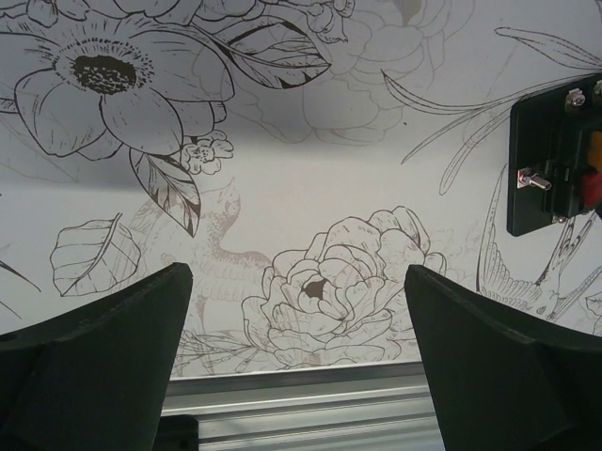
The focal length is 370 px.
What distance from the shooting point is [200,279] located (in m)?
0.207

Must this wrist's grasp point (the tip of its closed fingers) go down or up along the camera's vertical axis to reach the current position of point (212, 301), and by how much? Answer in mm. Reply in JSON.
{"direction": "down", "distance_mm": 26}

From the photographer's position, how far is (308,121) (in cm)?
17.3

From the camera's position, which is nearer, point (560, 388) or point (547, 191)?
point (560, 388)

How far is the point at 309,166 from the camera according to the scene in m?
0.185

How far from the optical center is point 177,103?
15.8 centimetres

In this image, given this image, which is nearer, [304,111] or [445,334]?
[445,334]

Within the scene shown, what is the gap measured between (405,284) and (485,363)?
2.61 inches

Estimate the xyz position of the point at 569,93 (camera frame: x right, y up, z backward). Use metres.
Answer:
(0.136, 0.068, -0.185)

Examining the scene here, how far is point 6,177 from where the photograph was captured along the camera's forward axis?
0.160m

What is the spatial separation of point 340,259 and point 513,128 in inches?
4.60

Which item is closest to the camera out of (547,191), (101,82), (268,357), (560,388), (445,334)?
(560,388)

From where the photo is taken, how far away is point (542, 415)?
0.067 m

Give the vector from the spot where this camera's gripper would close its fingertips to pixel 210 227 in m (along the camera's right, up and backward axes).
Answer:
(-0.041, 0.017, -0.042)

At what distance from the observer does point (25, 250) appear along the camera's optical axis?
0.178 m

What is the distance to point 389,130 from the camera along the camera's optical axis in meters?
0.183

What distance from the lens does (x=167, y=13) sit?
141mm

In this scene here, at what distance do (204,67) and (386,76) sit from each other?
0.081m

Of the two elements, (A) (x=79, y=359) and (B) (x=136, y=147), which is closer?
(A) (x=79, y=359)

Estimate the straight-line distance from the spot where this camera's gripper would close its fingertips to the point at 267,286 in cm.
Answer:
7.2

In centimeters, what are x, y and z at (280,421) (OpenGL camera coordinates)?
(-1.6, -15.3, -28.7)

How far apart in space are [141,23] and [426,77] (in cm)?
12.5

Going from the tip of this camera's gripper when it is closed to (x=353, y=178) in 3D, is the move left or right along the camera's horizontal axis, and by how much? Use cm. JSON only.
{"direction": "right", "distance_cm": 3.3}

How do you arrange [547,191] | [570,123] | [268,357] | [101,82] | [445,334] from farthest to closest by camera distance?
[268,357] → [547,191] → [570,123] → [101,82] → [445,334]

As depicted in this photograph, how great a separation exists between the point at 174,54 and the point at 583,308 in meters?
0.340

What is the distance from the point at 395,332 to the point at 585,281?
0.495 feet

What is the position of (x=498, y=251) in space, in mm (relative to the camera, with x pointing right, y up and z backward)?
(129, -16, -240)
